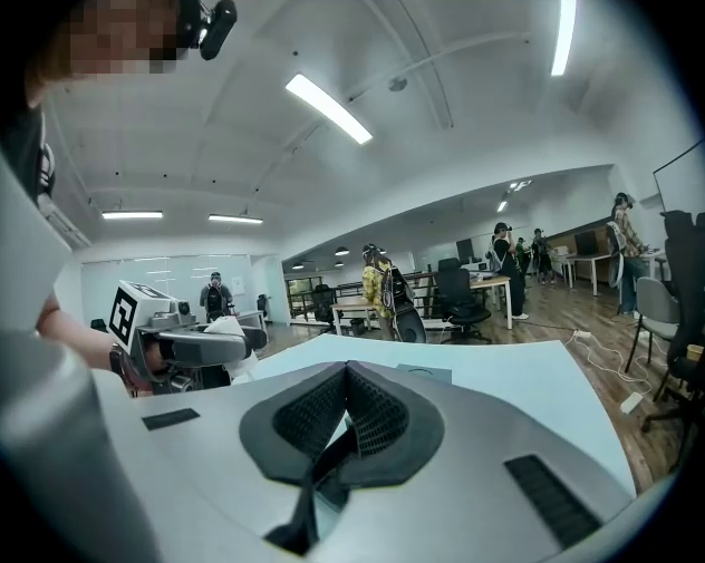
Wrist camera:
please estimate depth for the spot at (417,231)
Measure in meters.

5.830 meters

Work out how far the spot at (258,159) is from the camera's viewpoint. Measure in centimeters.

270.9 centimeters

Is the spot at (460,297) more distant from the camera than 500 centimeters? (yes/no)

No

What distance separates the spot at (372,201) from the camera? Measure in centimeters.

320.2 centimeters

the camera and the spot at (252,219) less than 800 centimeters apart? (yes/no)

Yes

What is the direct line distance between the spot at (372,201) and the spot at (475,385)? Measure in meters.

3.425 meters

